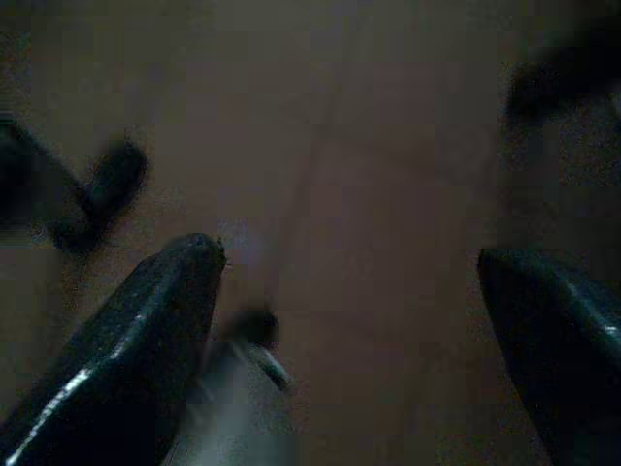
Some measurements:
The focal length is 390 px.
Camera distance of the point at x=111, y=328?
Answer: ~2.4in
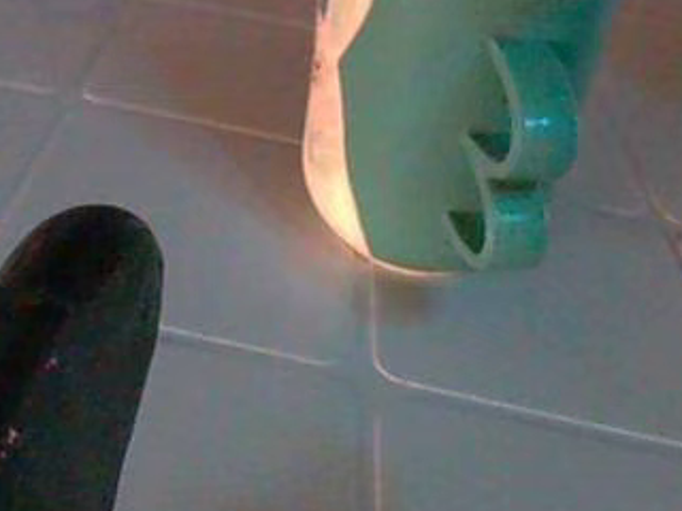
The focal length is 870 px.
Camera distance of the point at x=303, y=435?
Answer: ~7.7in
